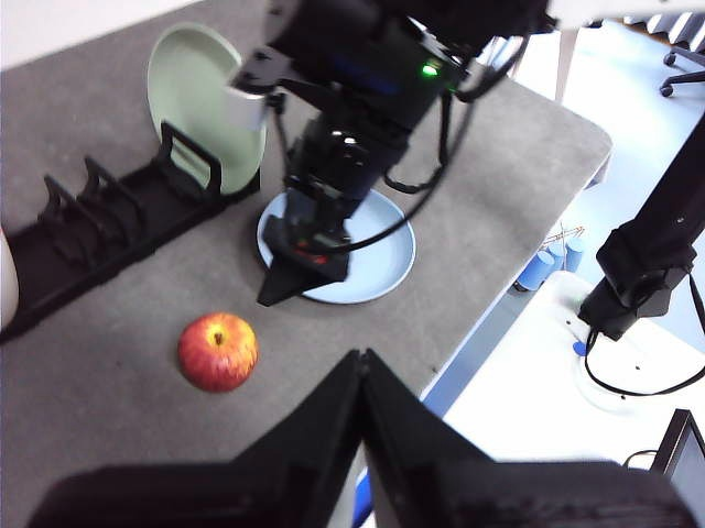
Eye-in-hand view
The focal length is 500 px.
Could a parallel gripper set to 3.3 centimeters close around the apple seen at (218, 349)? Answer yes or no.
No

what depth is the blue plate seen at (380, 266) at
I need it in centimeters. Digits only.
62.3

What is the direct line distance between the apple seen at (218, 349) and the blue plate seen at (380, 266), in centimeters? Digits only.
22.4

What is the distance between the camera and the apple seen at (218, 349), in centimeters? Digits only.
49.8

